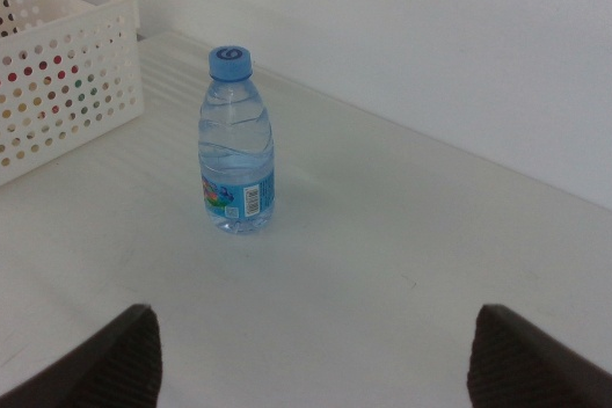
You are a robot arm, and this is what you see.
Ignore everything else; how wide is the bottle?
0.059 meters
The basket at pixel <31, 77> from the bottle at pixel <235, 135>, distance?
0.227 meters
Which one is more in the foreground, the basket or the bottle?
The bottle
